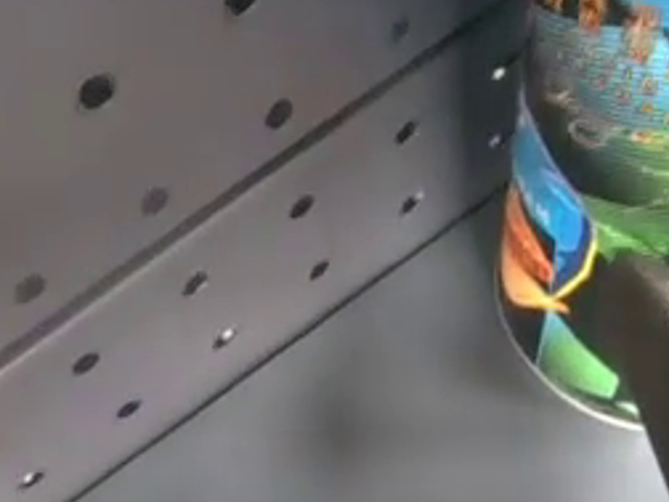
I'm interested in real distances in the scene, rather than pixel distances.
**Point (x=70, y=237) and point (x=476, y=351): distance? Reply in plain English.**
Around 89 mm, point to point.

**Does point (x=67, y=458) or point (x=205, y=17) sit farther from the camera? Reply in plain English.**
Point (x=67, y=458).

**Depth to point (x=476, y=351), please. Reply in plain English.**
Approximately 186 mm.

